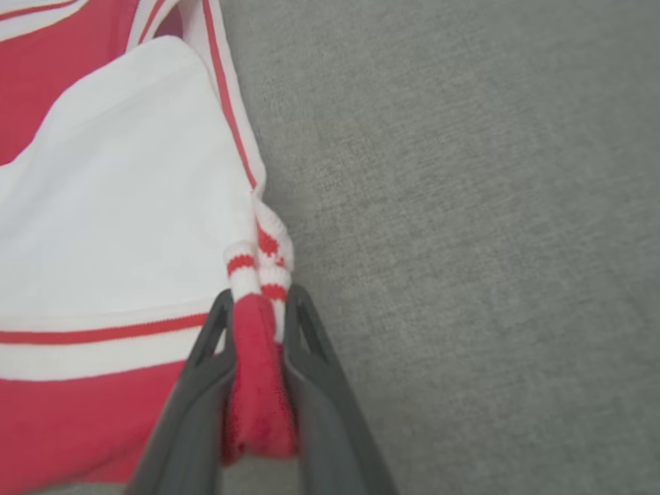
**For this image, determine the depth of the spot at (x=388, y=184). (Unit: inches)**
Roughly 5.1 inches

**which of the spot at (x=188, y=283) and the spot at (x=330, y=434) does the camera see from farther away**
The spot at (x=188, y=283)

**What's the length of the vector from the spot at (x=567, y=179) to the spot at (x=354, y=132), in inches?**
Roughly 2.3 inches

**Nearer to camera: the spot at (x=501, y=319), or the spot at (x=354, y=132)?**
The spot at (x=501, y=319)

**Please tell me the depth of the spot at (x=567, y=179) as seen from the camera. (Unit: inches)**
Roughly 4.9 inches

